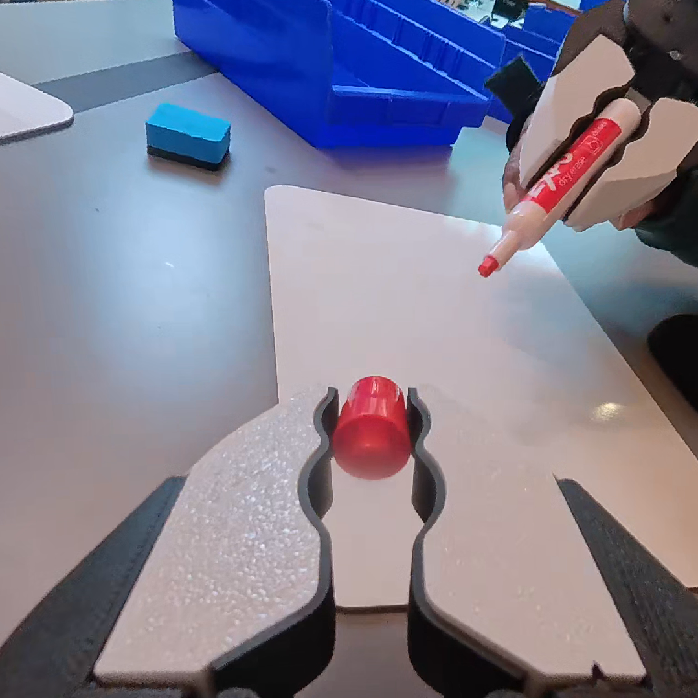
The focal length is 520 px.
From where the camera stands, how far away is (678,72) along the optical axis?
0.873 ft

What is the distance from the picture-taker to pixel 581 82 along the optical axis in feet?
0.84

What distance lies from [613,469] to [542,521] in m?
0.20

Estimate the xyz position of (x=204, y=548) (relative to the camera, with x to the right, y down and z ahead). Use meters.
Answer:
(-0.022, 0.031, 0.078)

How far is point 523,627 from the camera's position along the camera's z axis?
0.06 m

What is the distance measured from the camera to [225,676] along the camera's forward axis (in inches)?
2.32

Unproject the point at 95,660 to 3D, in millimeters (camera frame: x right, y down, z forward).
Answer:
(-31, 39, 61)

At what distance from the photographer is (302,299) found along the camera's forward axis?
1.001 feet

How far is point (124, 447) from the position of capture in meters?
0.20

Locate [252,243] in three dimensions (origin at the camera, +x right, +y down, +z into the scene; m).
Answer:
(-0.058, -0.061, 0.340)

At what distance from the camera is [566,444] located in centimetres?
26.0

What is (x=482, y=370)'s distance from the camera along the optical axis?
0.29 m

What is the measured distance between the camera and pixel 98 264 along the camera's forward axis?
286 mm
